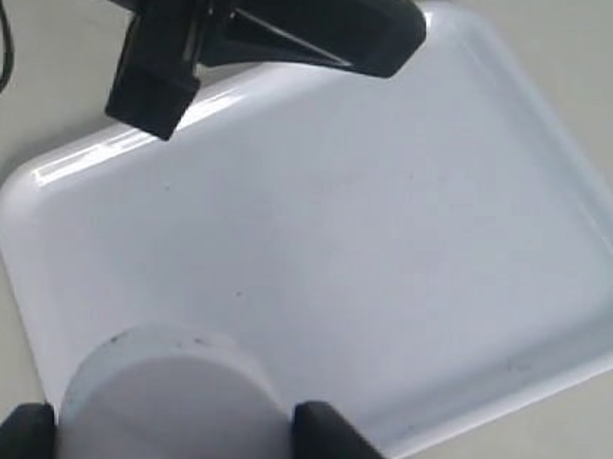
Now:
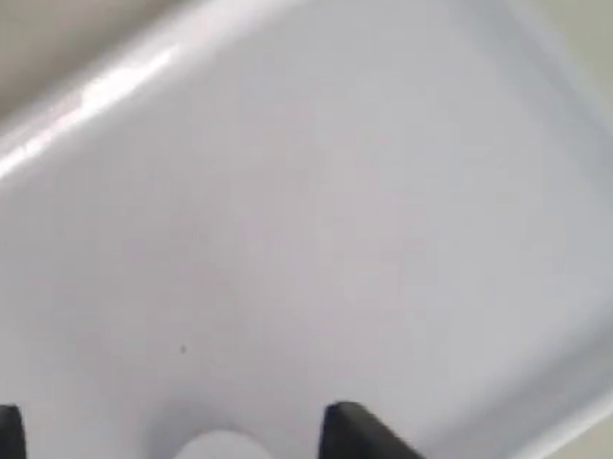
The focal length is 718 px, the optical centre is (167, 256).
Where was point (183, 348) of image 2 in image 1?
[239, 294]
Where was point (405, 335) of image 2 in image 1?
[411, 308]
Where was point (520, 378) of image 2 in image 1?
[496, 351]
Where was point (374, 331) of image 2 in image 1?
[387, 301]
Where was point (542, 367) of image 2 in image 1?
[514, 346]
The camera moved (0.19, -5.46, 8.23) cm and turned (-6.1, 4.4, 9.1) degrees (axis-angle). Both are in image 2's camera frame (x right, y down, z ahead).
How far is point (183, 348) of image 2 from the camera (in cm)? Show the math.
Same point in image 1: (239, 294)
Lens distortion: small
With the camera's turn undone = (239, 294) rotated by (6.1, -4.4, -9.1) degrees = (183, 210)
Shift in y = 210 - 348 = -138 px
Pixels from centre = 210 - 256 = -46 px
Depth = (focal length * move down - pixels from centre * move ahead) / shift = (718 * (-5.46) - (-46) * 8.23) / (-138) = (-3920.28 - (-378.58)) / (-138) = -3541.7 / (-138) = 25.7 cm
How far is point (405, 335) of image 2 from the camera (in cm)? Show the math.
Same point in image 1: (411, 308)
Lens distortion: small
With the camera's turn undone = (411, 308) rotated by (6.1, -4.4, -9.1) degrees = (350, 197)
Shift in y = 197 - 335 = -138 px
Pixels from centre = 197 - 256 = -59 px
Depth = (focal length * move down - pixels from centre * move ahead) / shift = (718 * (-5.46) - (-59) * 8.23) / (-138) = (-3920.28 - (-485.57)) / (-138) = -3434.71 / (-138) = 24.9 cm
